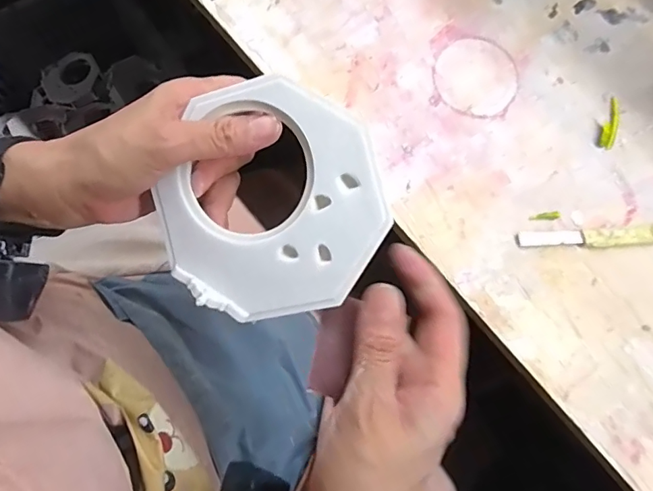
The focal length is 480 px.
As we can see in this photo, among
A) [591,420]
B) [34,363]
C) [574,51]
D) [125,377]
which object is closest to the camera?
[34,363]

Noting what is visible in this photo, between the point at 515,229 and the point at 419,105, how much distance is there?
4.40 inches

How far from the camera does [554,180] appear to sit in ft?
1.211

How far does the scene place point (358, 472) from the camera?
0.758 feet

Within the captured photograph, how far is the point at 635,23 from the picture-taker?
0.396 m

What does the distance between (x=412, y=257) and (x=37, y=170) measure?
0.658 feet

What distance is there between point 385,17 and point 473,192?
5.92 inches

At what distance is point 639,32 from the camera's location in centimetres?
39.5

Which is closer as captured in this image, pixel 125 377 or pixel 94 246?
pixel 125 377

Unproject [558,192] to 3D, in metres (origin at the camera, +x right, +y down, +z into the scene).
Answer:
(0.163, -0.041, 0.369)

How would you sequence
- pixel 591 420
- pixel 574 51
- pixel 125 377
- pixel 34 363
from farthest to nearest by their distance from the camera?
pixel 574 51
pixel 591 420
pixel 125 377
pixel 34 363

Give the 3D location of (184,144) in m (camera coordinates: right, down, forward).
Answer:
(-0.068, -0.048, 0.220)

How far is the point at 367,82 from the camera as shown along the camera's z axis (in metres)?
0.364

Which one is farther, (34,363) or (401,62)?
(401,62)

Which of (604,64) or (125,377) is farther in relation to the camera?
(604,64)

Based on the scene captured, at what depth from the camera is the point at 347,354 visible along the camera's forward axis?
253mm

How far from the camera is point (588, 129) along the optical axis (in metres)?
0.378

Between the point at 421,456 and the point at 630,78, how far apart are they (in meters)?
0.327

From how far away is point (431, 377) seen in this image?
0.248 meters

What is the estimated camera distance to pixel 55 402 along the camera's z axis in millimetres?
207

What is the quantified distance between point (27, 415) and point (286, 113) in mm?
175

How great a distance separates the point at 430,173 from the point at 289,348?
206 mm

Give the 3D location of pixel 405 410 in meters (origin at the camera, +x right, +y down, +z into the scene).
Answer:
(0.034, 0.074, 0.240)
